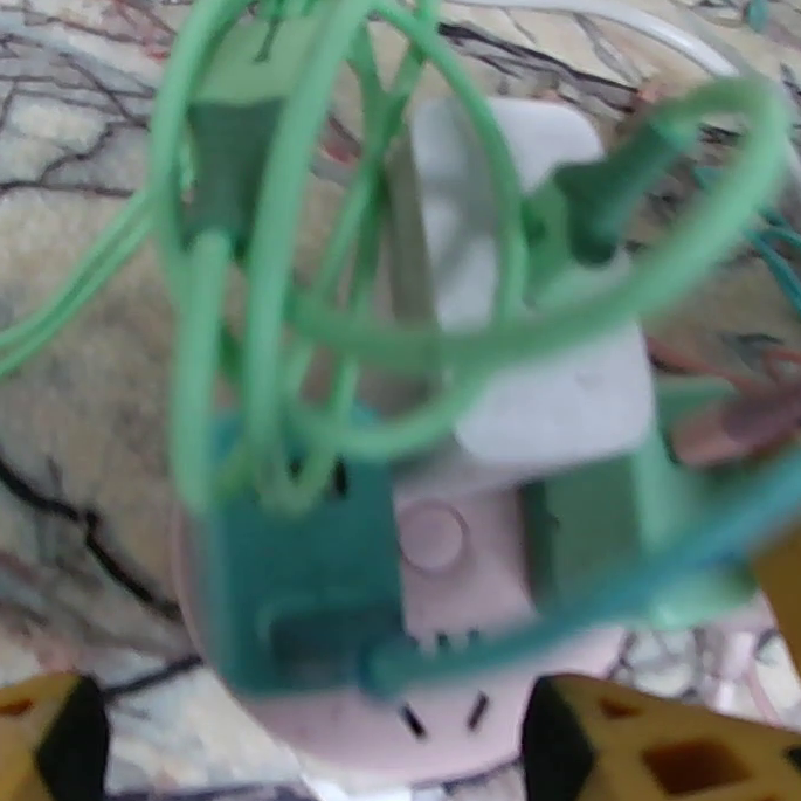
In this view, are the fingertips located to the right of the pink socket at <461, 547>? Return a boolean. false
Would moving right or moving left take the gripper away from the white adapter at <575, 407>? left
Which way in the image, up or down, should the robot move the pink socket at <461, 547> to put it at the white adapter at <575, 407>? up
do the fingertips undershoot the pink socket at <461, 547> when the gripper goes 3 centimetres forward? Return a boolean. true
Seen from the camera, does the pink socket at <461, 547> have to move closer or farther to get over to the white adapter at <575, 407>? closer
